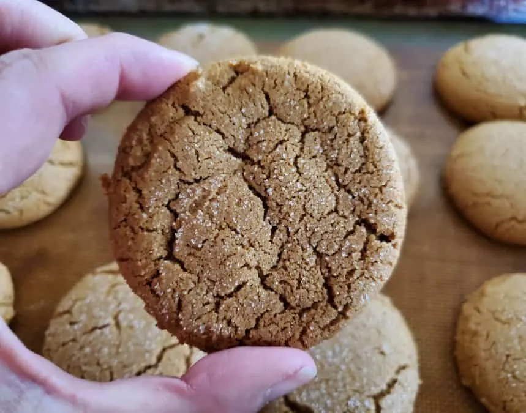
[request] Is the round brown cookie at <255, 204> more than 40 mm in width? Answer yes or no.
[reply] Yes.
